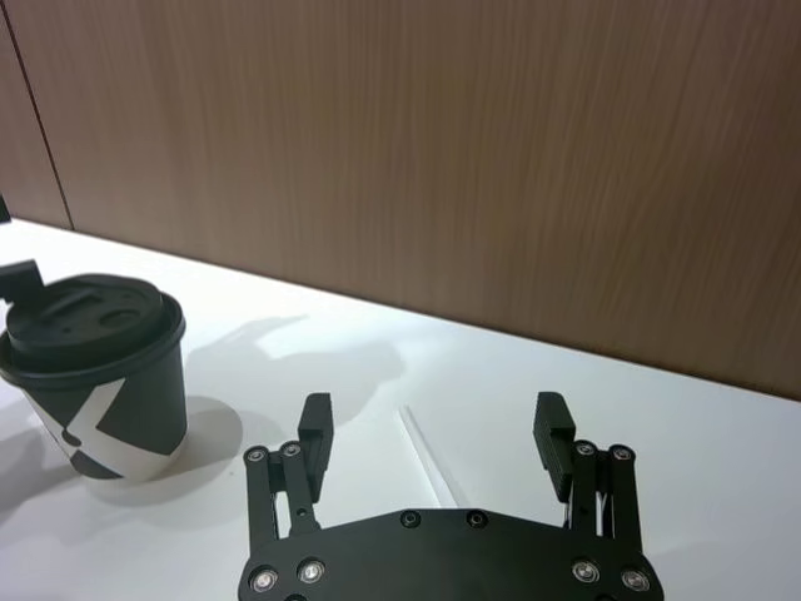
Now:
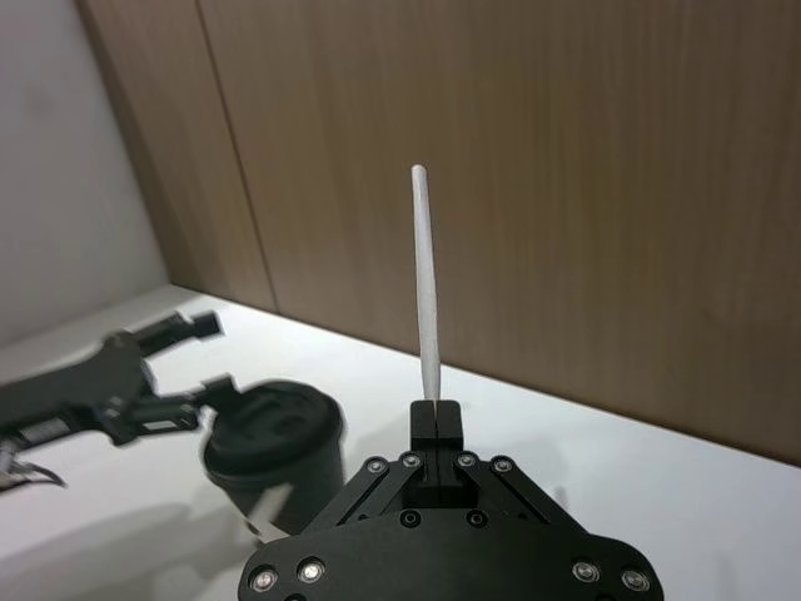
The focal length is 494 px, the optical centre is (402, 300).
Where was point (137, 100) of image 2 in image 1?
out of view
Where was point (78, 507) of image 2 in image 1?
out of view
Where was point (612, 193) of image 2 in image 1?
[450, 107]
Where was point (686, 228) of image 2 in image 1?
[510, 145]
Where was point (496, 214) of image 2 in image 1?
[338, 122]
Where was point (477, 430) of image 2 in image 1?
[315, 338]
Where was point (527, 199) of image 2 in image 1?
[370, 108]
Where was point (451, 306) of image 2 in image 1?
[287, 219]
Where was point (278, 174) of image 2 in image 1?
[72, 55]
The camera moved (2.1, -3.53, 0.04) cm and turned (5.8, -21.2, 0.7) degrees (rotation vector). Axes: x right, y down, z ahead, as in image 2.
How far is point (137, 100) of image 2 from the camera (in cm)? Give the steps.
In image 1: out of view, so can't triangulate
Depth by eye ≈ 78.2 cm
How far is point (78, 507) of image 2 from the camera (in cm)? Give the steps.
In image 1: out of view, so can't triangulate
Depth by eye ≈ 41.5 cm
